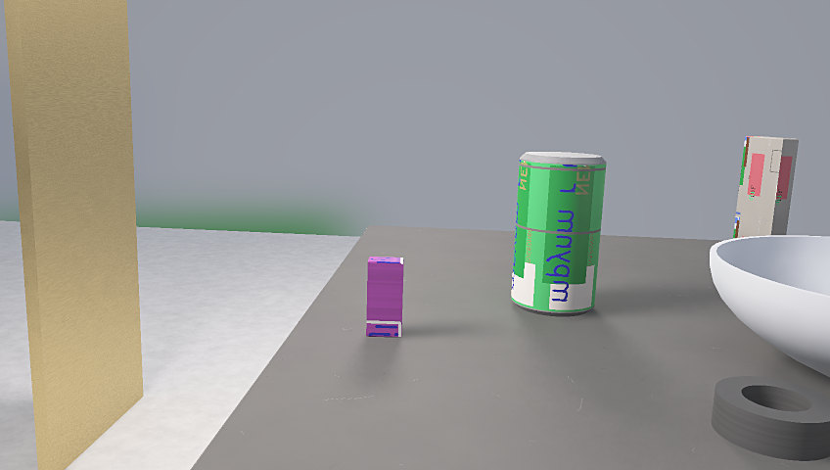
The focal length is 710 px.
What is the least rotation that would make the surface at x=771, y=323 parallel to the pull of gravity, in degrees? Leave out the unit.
32
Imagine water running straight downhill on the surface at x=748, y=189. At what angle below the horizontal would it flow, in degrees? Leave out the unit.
90
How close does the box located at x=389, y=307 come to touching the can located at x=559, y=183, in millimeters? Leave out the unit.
108
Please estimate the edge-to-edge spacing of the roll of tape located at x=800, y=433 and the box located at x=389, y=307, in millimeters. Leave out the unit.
200
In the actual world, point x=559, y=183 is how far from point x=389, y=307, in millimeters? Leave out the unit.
157
